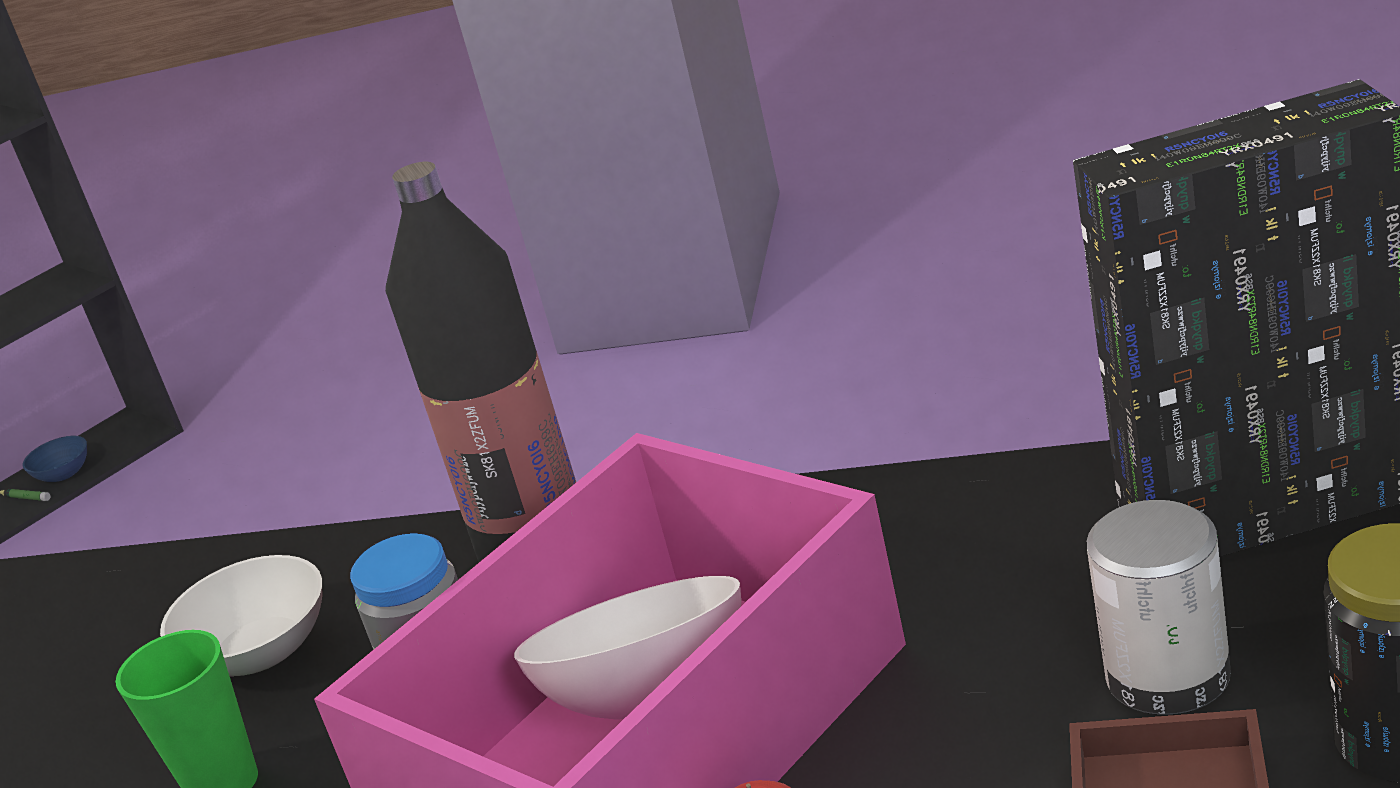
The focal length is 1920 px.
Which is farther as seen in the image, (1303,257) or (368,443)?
(368,443)

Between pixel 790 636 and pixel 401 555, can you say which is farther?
pixel 401 555

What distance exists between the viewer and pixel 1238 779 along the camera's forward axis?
107.8 centimetres

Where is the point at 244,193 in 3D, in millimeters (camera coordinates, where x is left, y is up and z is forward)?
(922, 406, 3884)

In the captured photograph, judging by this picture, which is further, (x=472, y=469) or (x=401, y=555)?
(x=472, y=469)

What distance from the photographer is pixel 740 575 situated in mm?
1308

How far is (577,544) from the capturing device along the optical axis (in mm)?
1274

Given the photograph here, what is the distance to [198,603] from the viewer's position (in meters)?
1.422

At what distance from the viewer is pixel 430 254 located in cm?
129.3

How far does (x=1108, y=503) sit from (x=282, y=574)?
607 millimetres

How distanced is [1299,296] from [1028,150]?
2.124 metres

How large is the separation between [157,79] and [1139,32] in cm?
239.6

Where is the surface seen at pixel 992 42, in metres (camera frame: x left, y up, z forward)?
(-0.564, 0.677, 3.698)

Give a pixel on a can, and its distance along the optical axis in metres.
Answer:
[1160, 606], 1.093 metres

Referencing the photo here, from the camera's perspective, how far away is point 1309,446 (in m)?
1.224

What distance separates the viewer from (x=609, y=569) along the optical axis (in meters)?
1.303

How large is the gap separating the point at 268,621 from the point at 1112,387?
64.2 centimetres

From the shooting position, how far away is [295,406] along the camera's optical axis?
9.984ft
